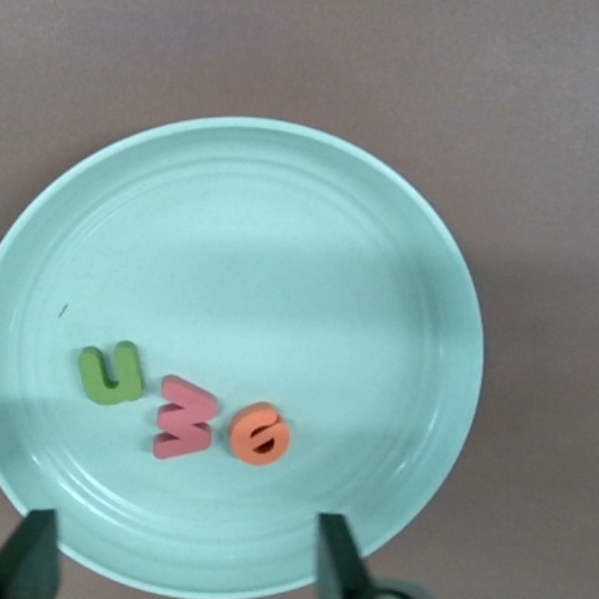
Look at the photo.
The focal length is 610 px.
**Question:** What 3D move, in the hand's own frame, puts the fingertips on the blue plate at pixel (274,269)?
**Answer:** right by 2.9 cm; up by 7.0 cm; forward by 8.5 cm

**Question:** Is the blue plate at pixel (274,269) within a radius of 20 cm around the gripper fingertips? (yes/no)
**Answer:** yes

